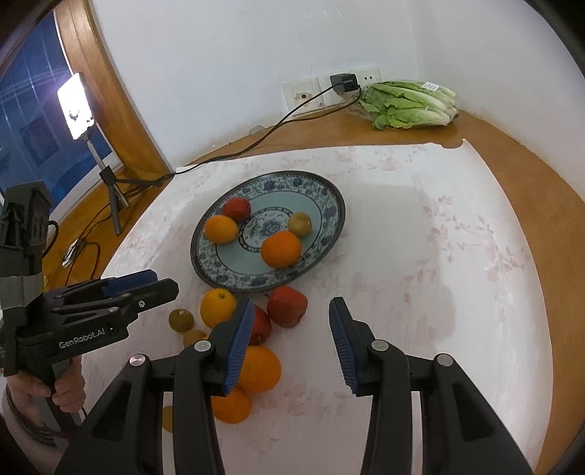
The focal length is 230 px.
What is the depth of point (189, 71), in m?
0.343
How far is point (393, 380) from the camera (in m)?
0.057
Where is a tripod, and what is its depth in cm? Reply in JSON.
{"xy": [108, 177], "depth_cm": 36.6}
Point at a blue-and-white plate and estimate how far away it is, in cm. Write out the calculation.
Location: (234, 257)
Edge pixels: (196, 273), (337, 189)
Span in the image = sqrt((337 - 196)^2 + (273 - 189)^2) = 164 px
Real span ≈ 17.3 cm
Depth = focal length * real span / span in the image = 230 * 17.3 / 164 = 24.3 cm
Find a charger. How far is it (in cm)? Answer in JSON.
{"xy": [343, 83], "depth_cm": 38.9}
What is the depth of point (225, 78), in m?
0.383
